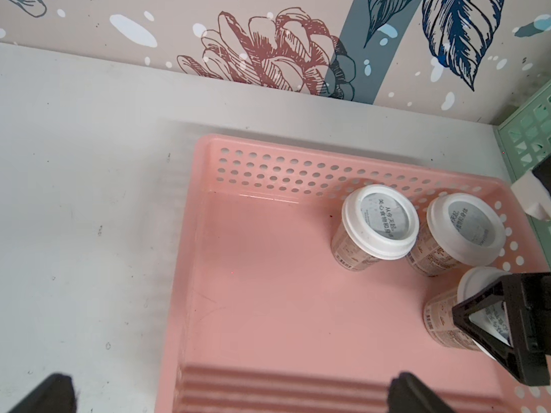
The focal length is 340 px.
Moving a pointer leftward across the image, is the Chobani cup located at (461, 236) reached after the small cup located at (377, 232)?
No.
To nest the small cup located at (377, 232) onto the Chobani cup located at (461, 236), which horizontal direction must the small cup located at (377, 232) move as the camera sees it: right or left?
Right.
